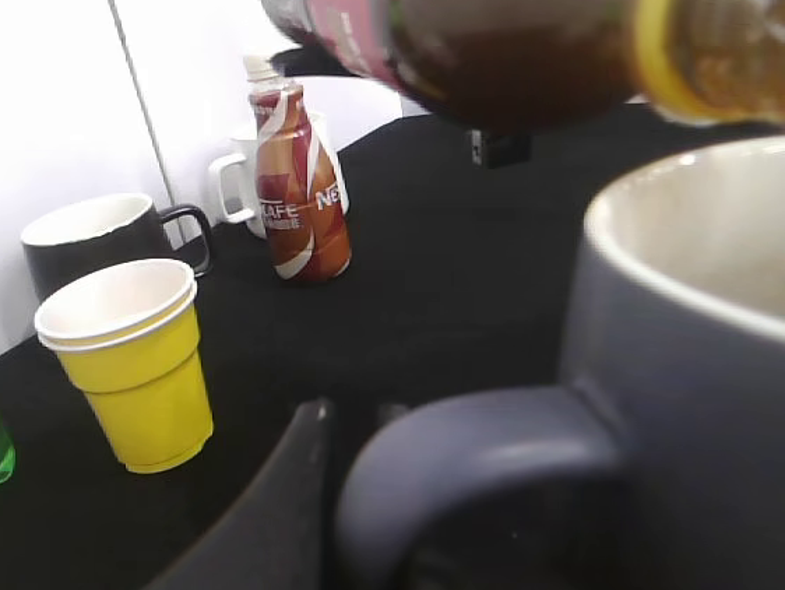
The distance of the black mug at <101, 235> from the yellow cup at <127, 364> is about 5.2 inches.
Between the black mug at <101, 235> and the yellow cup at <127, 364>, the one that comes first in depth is the yellow cup.
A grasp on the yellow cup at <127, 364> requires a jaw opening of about 2.3 inches.
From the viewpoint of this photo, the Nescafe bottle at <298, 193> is 18.0 inches away.
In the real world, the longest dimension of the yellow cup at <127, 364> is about 4.0 inches.
